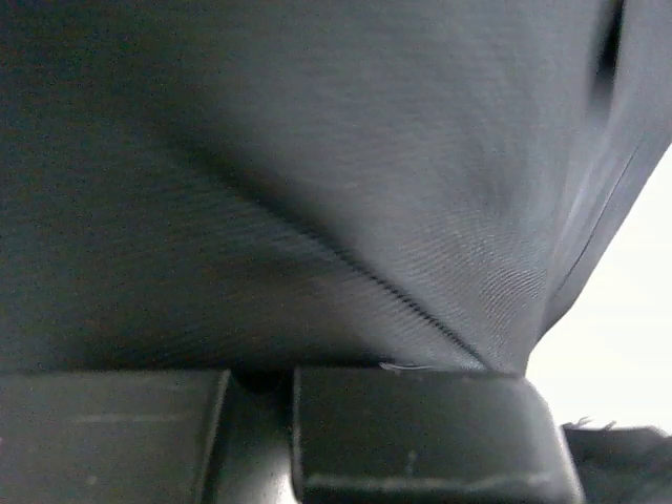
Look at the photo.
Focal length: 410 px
From the lens, the point at (18, 480) is about 1.1 in away.
The point at (151, 441) sits 1.2 in from the camera.
The point at (30, 426) is at a depth of 1.2 in.
The camera is separated from the point at (40, 393) by 1.3 in.
From the look of it, the point at (552, 458) is 1.2 in from the camera.
